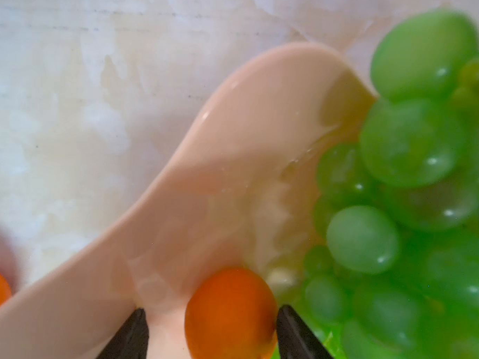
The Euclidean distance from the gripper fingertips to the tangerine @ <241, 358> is 1.6 centimeters.
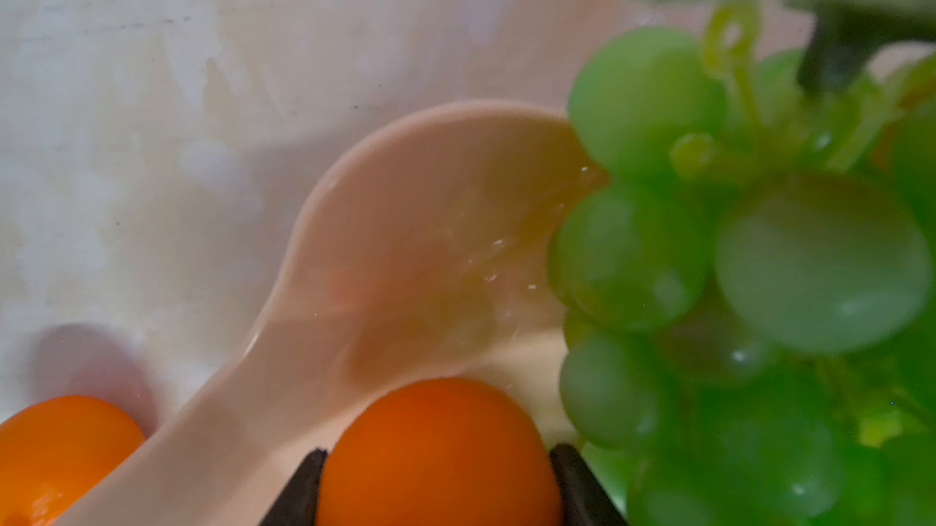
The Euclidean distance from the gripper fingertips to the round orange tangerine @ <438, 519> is 2.8 centimeters.
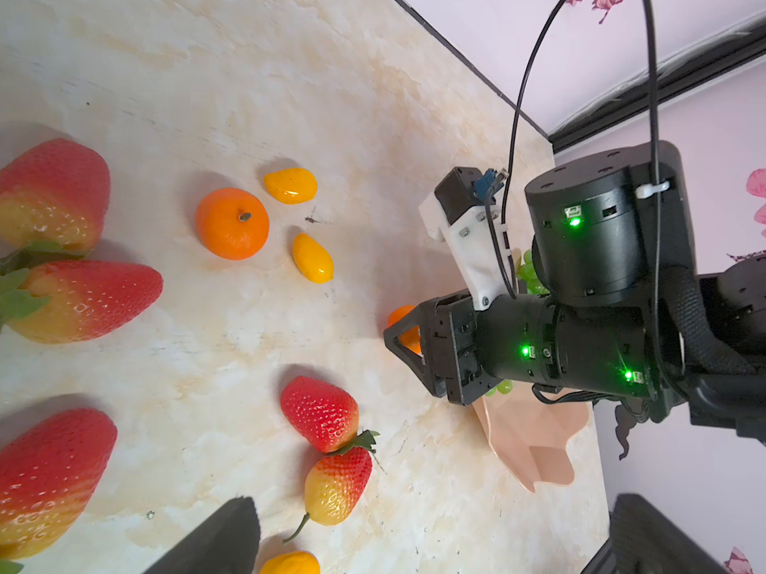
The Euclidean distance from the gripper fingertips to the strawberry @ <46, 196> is 20.7 centimeters.
